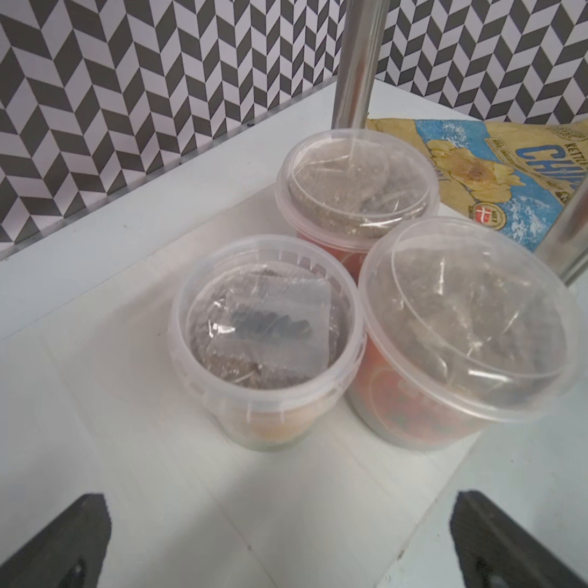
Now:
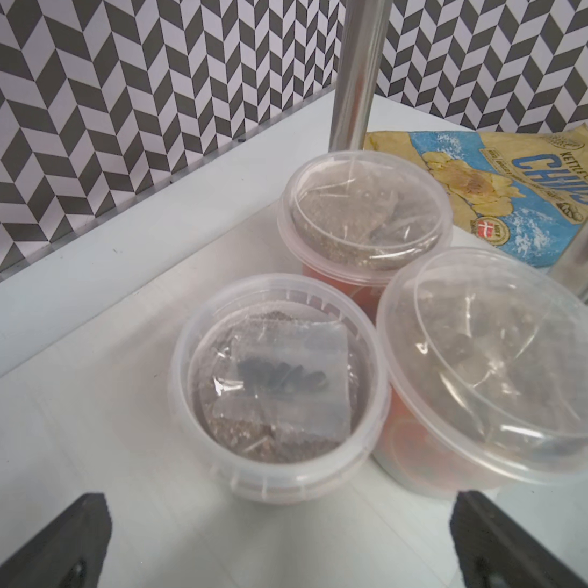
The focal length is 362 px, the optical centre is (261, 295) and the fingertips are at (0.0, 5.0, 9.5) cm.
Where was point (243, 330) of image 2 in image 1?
[238, 284]
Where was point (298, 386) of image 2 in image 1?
[284, 332]
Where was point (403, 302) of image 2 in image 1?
[383, 264]
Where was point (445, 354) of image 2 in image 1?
[418, 309]
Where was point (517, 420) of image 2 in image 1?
[480, 364]
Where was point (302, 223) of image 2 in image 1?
[298, 194]
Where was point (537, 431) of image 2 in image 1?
[499, 374]
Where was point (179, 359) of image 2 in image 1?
[179, 306]
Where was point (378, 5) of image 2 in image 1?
out of view
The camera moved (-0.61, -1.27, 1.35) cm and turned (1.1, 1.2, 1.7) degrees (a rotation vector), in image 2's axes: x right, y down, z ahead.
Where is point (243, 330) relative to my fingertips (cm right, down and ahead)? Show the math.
In image 1: (238, 284)
Lens distortion: small, but non-square pixels can throw off triangulation
Estimated depth ≈ 13.0 cm
Right of the camera = (x - centre x) · depth / focal length = (243 - 261) · 13.0 / 362 = -0.6 cm
Down from the camera = (y - centre y) · depth / focal length = (330 - 295) · 13.0 / 362 = 1.3 cm
From the fingertips = (right, down, depth) - fingertips = (-0.6, 1.3, 13.0) - (0.0, 5.0, 9.5) = (-0.6, -3.7, 3.5) cm
Between the fingers? no
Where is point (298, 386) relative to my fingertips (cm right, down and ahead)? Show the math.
In image 1: (284, 332)
Lens distortion: small, but non-square pixels can throw off triangulation
Estimated depth ≈ 12.0 cm
Right of the camera ≈ 1.2 cm
Down from the camera ≈ 2.8 cm
From the fingertips = (right, down, depth) - fingertips = (1.2, 2.8, 12.0) - (0.0, 5.0, 9.5) = (1.2, -2.2, 2.5) cm
Between the fingers? no
